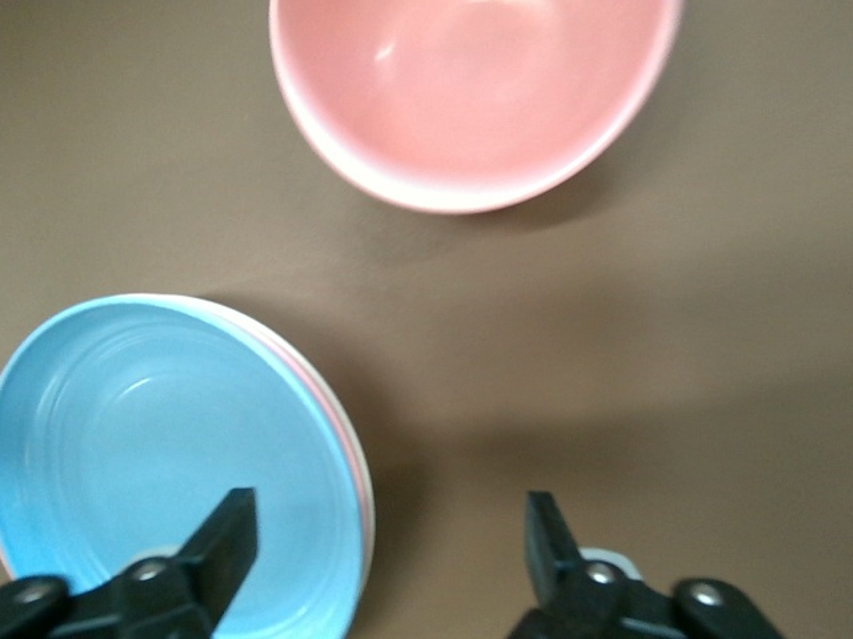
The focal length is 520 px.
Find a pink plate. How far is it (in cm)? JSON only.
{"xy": [445, 105], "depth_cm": 21.6}
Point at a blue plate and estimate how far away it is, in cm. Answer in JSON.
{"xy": [143, 406], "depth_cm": 25.3}
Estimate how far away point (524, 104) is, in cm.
21.0
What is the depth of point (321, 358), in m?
0.251
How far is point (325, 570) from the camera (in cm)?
23.3
